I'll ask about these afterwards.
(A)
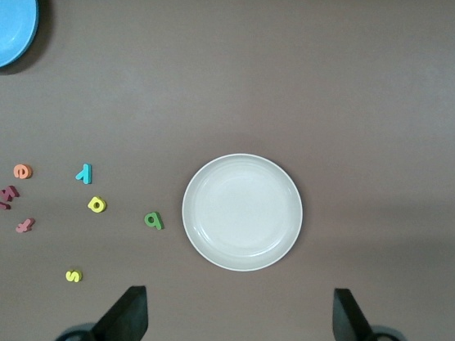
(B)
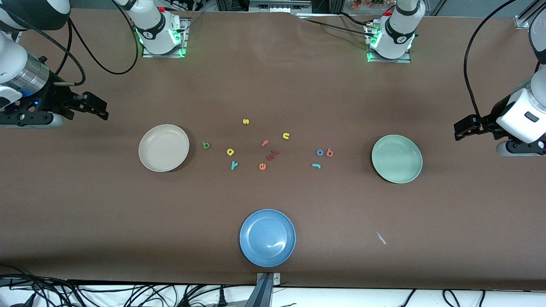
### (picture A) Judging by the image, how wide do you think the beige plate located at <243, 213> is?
approx. 7.8 inches

